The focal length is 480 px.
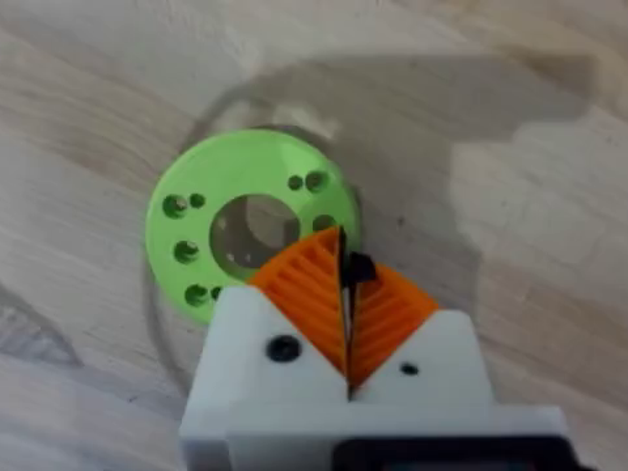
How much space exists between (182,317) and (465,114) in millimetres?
181

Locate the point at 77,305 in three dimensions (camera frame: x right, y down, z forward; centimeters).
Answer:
(-12.5, 3.7, 26.2)

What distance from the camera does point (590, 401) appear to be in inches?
10.66

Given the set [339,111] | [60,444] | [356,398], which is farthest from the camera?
[60,444]

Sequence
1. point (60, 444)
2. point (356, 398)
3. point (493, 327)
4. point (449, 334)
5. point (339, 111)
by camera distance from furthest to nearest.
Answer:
point (60, 444) → point (493, 327) → point (339, 111) → point (449, 334) → point (356, 398)

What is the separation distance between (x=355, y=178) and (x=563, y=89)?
0.111 meters

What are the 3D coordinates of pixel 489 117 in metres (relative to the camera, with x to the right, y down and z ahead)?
(0.087, -0.059, 0.232)

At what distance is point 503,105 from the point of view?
0.231 m

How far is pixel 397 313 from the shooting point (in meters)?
0.163

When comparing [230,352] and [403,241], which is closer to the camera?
[230,352]

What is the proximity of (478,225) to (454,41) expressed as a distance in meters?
0.093

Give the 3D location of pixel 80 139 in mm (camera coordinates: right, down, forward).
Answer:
(-114, -47, 240)

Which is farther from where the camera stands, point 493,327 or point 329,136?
point 493,327

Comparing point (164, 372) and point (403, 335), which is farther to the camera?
point (164, 372)

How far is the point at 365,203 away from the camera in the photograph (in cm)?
24.5

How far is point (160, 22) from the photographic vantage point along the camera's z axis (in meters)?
0.225

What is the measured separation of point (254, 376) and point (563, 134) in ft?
0.643

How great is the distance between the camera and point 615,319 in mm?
258

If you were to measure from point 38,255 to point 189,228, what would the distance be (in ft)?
0.375

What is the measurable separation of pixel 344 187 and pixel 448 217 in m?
0.081

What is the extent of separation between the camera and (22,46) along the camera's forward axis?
0.752 ft

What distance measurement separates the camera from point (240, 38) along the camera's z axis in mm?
226

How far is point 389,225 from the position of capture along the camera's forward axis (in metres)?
0.247
